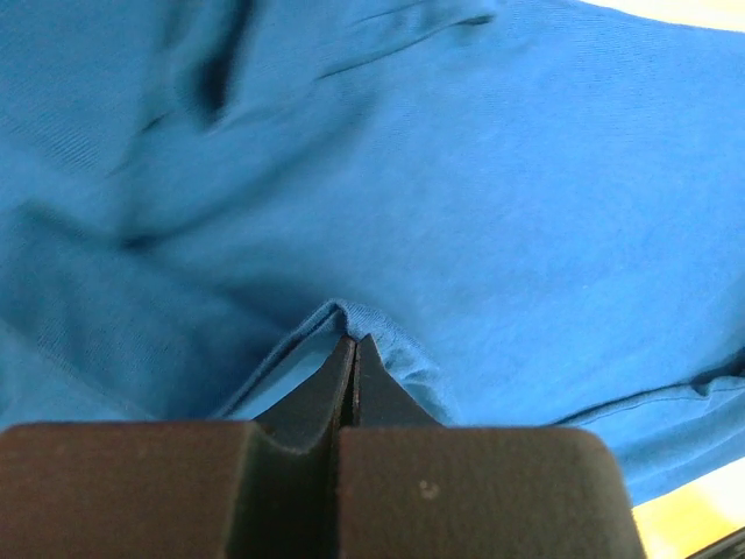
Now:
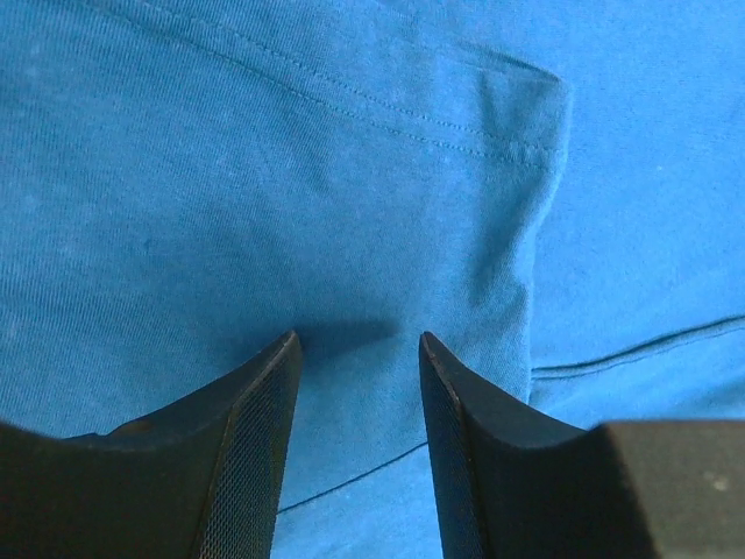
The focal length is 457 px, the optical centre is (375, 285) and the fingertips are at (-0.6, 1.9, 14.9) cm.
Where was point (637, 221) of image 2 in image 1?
[566, 324]
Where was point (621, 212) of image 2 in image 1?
[555, 318]
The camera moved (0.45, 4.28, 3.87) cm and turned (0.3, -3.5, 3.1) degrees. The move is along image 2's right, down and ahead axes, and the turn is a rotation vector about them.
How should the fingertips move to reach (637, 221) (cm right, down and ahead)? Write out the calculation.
Match in image 1: (566, 324)
Lens distortion: small
Without the rotation = (566, 324) rotated by (-0.3, 3.5, -3.1) degrees = (602, 316)
Parallax in y = 316 - 221 = 95 px
Pixels from centre = 316 - 285 = 31 px
Depth = (focal length · move down - pixels from centre · move ahead) / parallax = (457 · 4.28 - 31 · 3.87) / 95 = (1955.96 - 119.97) / 95 = 1835.99 / 95 = 19.3 cm
Right of the camera = (x - centre x) · depth / focal length = (637 - 375) · 19.3 / 457 = 11.1 cm
Down from the camera = (y - centre y) · depth / focal length = (221 - 285) · 19.3 / 457 = -2.7 cm
From the fingertips = (right, down, depth) - fingertips = (11.1, -2.7, 19.3) - (-0.6, 1.9, 14.9) = (11.7, -4.6, 4.4) cm
Would the fingertips close on that exact spot? no
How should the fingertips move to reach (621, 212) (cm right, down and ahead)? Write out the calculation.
Match in image 1: (555, 318)
Lens distortion: small
Without the rotation = (555, 318) rotated by (-0.3, 3.5, -3.1) degrees = (590, 311)
Parallax in y = 311 - 212 = 99 px
Pixels from centre = 311 - 285 = 26 px
Depth = (focal length · move down - pixels from centre · move ahead) / parallax = (457 · 4.28 - 26 · 3.87) / 99 = (1955.96 - 100.62) / 99 = 1855.34 / 99 = 18.7 cm
Right of the camera = (x - centre x) · depth / focal length = (621 - 375) · 18.7 / 457 = 10.1 cm
Down from the camera = (y - centre y) · depth / focal length = (212 - 285) · 18.7 / 457 = -3.0 cm
From the fingertips = (right, down, depth) - fingertips = (10.1, -3.0, 18.7) - (-0.6, 1.9, 14.9) = (10.7, -4.9, 3.8) cm
Would the fingertips close on that exact spot? no
